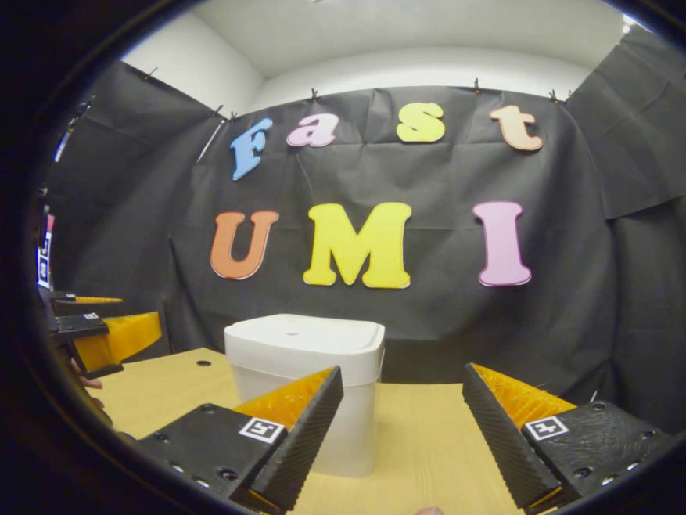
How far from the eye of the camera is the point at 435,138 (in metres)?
0.79

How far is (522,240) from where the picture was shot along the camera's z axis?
0.61 meters

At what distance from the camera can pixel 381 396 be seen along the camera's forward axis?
24.10 inches

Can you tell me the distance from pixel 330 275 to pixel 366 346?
1.817 feet

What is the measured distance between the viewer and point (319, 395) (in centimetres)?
11.1

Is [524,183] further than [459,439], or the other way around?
[524,183]

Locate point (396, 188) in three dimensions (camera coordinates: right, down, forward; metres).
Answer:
(0.176, -0.269, 0.807)

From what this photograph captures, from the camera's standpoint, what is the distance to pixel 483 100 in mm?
732

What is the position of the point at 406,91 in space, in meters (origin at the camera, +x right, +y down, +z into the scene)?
(0.225, -0.856, 0.866)

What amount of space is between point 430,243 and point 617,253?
0.68 meters

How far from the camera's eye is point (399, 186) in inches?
31.73

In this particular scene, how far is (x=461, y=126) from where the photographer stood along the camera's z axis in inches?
29.92

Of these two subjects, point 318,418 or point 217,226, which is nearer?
point 318,418

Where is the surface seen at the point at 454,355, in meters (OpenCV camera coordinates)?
(0.327, 0.347, 0.654)

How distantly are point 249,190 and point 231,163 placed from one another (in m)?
0.27

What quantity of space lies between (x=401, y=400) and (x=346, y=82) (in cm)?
164.6

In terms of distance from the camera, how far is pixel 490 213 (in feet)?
2.17

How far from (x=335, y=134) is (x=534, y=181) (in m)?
0.80

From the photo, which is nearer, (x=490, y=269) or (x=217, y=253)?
(x=490, y=269)

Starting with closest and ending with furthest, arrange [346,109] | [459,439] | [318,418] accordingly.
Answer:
[318,418] → [459,439] → [346,109]

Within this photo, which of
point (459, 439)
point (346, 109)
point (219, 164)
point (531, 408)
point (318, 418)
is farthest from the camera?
point (219, 164)

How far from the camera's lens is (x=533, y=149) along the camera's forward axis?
61.8 cm

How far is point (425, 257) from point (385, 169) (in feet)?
1.29
